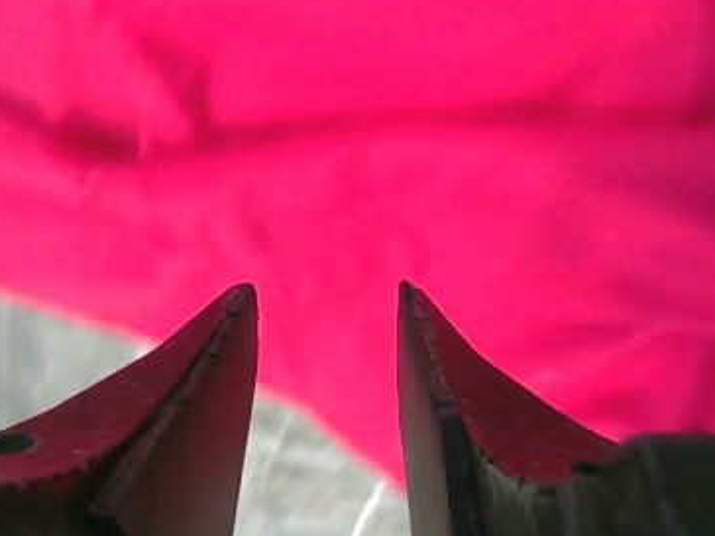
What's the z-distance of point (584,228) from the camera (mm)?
Estimated at 186 mm.
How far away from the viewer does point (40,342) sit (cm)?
Approximately 33.4 cm.
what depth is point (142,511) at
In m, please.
About 0.077 m from the camera.
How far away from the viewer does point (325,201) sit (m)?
I'd say 0.215 m.
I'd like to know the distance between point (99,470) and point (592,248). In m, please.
roughly 0.147 m
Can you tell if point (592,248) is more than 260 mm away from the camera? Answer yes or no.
no
